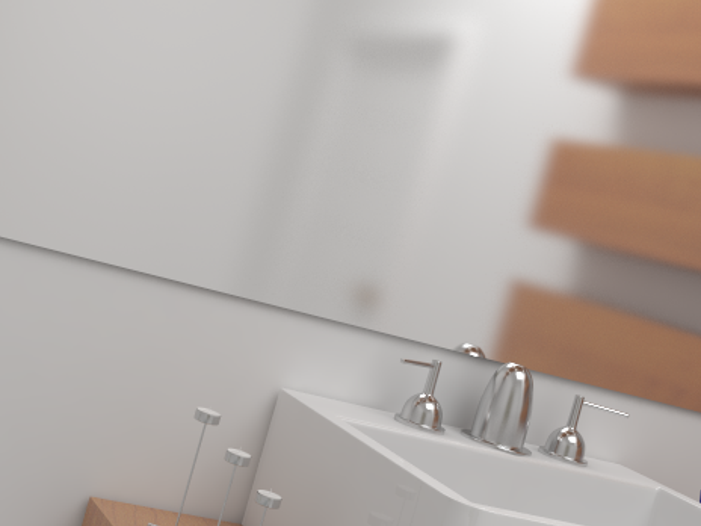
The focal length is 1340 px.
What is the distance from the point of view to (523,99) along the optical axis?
7.04ft

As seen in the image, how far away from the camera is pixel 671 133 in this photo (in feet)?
7.48

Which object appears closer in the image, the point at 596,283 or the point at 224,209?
the point at 224,209

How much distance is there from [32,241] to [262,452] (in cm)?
49

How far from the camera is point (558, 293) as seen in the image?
87.9 inches

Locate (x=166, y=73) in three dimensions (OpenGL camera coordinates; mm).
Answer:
(-262, 270, -1887)

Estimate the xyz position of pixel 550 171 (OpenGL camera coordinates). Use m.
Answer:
(0.32, 0.15, -2.19)

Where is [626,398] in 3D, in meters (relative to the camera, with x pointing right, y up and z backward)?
(0.46, -0.22, -2.34)

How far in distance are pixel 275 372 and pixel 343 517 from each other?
32 centimetres

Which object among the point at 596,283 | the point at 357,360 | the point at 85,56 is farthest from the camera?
the point at 596,283

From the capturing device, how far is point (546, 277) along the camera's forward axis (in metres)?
2.22

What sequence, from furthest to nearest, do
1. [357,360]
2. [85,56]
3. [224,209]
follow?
[357,360] → [224,209] → [85,56]

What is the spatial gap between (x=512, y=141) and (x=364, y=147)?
0.85 feet

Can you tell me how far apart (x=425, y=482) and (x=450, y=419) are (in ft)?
1.83

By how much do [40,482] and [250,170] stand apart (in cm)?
54

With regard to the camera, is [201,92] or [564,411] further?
[564,411]

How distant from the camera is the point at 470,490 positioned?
2.06m

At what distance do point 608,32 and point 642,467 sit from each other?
74 cm

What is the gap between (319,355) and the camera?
2.07m

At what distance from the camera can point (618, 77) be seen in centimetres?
222

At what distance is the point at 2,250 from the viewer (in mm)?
1833

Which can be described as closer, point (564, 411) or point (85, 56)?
point (85, 56)

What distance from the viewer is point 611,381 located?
2.31m
